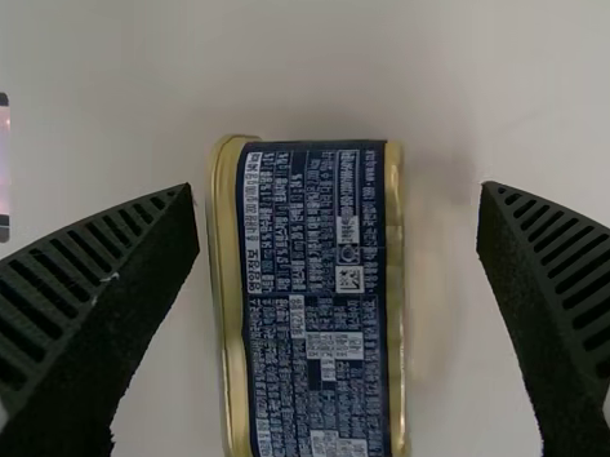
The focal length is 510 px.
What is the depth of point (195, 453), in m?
0.219
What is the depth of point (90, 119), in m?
0.209
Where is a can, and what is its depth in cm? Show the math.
Position in the image: (305, 214)
Edges: (214, 303), (402, 299)
Size in pixels = sqrt((402 - 214)^2 + (303 - 299)^2) = 188 px
Real size ≈ 5.3 cm
Distance = focal length * real size / size in pixels = 510 * 5.3 / 188 = 14.4 cm
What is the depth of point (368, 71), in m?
0.191
